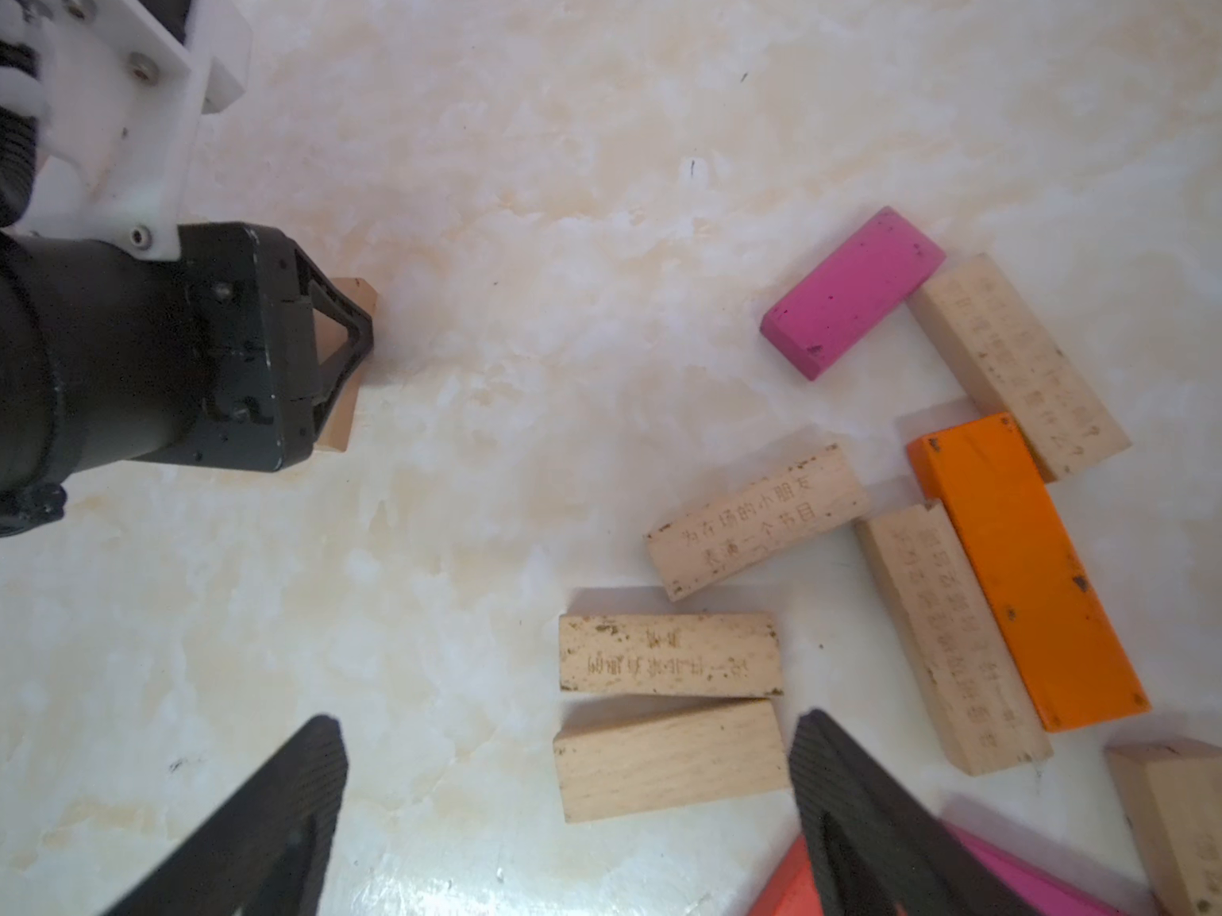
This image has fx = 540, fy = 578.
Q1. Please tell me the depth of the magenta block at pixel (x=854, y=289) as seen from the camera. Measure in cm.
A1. About 19.8 cm

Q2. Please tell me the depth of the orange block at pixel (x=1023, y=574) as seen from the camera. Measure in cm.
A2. About 16.8 cm

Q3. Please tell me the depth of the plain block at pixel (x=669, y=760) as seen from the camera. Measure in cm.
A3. About 17.8 cm

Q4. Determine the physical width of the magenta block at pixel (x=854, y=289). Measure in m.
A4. About 0.030 m

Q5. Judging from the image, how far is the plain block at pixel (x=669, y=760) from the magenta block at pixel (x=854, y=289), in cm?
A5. About 17.0 cm

